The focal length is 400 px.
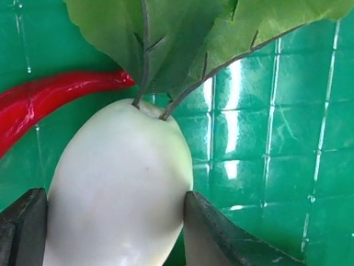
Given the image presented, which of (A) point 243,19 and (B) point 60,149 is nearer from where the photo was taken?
(A) point 243,19

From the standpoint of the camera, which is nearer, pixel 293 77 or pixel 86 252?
pixel 86 252

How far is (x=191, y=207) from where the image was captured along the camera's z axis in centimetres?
13.0

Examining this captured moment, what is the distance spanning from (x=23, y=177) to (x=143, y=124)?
7.4 cm

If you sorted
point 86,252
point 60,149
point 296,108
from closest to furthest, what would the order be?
point 86,252
point 60,149
point 296,108

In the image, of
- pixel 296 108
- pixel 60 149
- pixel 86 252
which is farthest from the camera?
pixel 296 108

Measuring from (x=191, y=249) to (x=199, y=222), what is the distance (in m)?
0.02

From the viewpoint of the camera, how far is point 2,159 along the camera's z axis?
0.17 meters

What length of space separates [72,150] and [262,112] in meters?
0.10

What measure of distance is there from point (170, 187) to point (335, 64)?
10.6cm

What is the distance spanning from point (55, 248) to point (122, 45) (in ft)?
0.25

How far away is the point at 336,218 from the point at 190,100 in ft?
0.36

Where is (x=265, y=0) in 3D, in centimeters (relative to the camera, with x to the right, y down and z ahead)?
(3.2, -4.9, 15.6)

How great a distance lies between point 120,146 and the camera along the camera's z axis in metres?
0.13

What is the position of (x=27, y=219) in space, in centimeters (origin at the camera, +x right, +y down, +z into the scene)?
(-4.2, 2.4, 10.7)

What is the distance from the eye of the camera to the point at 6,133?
0.15 meters

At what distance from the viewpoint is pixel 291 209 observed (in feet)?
0.72

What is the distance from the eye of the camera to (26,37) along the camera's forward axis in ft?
0.52

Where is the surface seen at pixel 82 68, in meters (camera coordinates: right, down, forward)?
(-0.041, -0.027, 0.167)

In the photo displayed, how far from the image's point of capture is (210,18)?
0.468ft

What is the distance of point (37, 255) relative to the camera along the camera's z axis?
11.7 centimetres

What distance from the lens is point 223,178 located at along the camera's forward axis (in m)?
0.20

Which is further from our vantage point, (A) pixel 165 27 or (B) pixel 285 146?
(B) pixel 285 146
